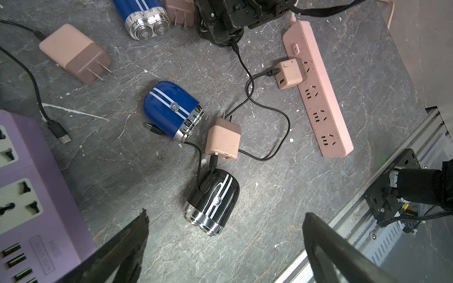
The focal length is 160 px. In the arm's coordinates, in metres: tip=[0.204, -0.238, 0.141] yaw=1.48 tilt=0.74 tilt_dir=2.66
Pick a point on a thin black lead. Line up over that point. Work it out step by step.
Thin black lead: pixel (243, 64)
Spot straight below the gripper: (198, 198)
Error right in the image ≈ 0.074 m
Error up in the image ≈ 0.193 m
Image right, in the arm's axes = (cos(yaw), sin(yaw)) = (cos(1.48), sin(1.48)) = (0.091, 0.996)
Image up, in the arm's axes = (-sin(yaw), cos(yaw)) = (-0.996, 0.091)
Move = error right · image right + error up · image up = 0.074 · (0.091, 0.996) + 0.193 · (-0.996, 0.091) = (-0.185, 0.091) m
Target = tip + move = (0.204, -0.238) + (-0.185, 0.091) = (0.019, -0.147) m
Distance to move = √((-0.185)² + 0.091²) = 0.206 m
Lined up before the move (within 0.02 m)? 0.206 ≥ 0.02, so no
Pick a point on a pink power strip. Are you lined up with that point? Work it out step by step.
Pink power strip: pixel (318, 97)
Spot straight below the gripper: (198, 198)
Error right in the image ≈ 0.201 m
Error up in the image ≈ 0.143 m
Image right, in the arm's axes = (cos(yaw), sin(yaw)) = (cos(1.48), sin(1.48)) = (0.091, 0.996)
Image up, in the arm's axes = (-sin(yaw), cos(yaw)) = (-0.996, 0.091)
Move = error right · image right + error up · image up = 0.201 · (0.091, 0.996) + 0.143 · (-0.996, 0.091) = (-0.124, 0.213) m
Target = tip + move = (0.204, -0.238) + (-0.124, 0.213) = (0.080, -0.025) m
Distance to move = √((-0.124)² + 0.213²) = 0.246 m
Lined up (within 0.02 m)? 0.246 ≥ 0.02, so no
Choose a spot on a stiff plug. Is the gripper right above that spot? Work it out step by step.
Stiff plug: pixel (235, 47)
Spot straight below the gripper: (198, 198)
Error right in the image ≈ 0.052 m
Error up in the image ≈ 0.204 m
Image right, in the arm's axes = (cos(yaw), sin(yaw)) = (cos(1.48), sin(1.48)) = (0.091, 0.996)
Image up, in the arm's axes = (-sin(yaw), cos(yaw)) = (-0.996, 0.091)
Move = error right · image right + error up · image up = 0.052 · (0.091, 0.996) + 0.204 · (-0.996, 0.091) = (-0.198, 0.070) m
Target = tip + move = (0.204, -0.238) + (-0.198, 0.070) = (0.006, -0.168) m
Distance to move = √((-0.198)² + 0.070²) = 0.210 m
Lined up (within 0.02 m)? 0.210 ≥ 0.02, so no
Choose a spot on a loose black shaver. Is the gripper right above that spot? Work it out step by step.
Loose black shaver: pixel (212, 201)
Spot straight below the gripper: (198, 198)
Error right in the image ≈ 0.016 m
Error up in the image ≈ -0.004 m
Image right, in the arm's axes = (cos(yaw), sin(yaw)) = (cos(1.48), sin(1.48)) = (0.091, 0.996)
Image up, in the arm's axes = (-sin(yaw), cos(yaw)) = (-0.996, 0.091)
Move = error right · image right + error up · image up = 0.016 · (0.091, 0.996) + (-0.004) · (-0.996, 0.091) = (0.005, 0.016) m
Target = tip + move = (0.204, -0.238) + (0.005, 0.016) = (0.209, -0.222) m
Distance to move = √(0.005² + 0.016²) = 0.017 m
Lined up (within 0.02 m)? 0.017 < 0.02, so yes
